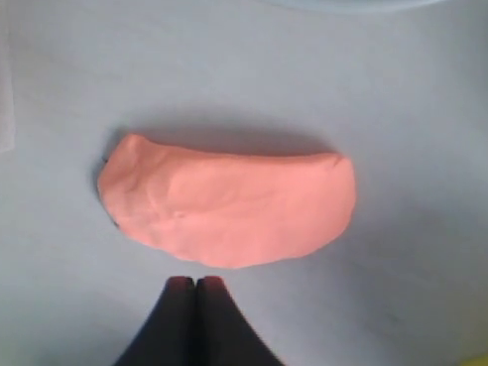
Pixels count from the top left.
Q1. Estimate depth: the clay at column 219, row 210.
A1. 16.9 centimeters.

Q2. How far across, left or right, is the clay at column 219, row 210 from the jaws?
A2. Right by 0.9 centimeters.

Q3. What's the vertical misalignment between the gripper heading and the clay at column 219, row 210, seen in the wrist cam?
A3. Up by 0.3 centimeters.

